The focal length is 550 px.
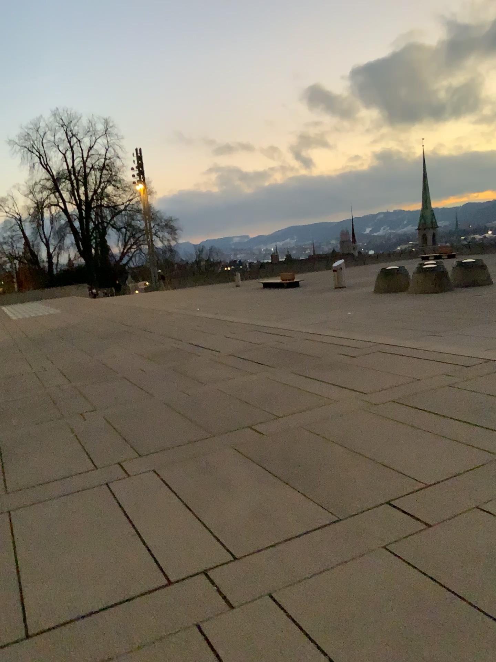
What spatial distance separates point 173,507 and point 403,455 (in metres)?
1.82

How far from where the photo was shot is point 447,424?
4.78m

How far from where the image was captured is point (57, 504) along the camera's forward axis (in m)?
4.13

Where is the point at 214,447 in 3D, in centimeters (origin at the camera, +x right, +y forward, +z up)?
(-29, 497, -112)

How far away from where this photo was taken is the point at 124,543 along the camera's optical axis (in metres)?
3.48

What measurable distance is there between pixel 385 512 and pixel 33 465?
315cm

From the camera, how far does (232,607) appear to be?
273cm

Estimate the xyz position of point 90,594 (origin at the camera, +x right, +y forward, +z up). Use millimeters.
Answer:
(-845, 2969, -1463)

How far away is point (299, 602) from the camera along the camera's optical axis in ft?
8.87

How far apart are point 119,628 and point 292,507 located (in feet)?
4.62

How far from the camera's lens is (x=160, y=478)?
14.5ft

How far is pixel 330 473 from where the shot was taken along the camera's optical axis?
13.7 feet

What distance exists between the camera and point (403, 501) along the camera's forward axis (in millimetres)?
3590

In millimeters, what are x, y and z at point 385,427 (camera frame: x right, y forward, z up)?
(1247, 4965, -929)

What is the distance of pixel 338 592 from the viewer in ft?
9.02
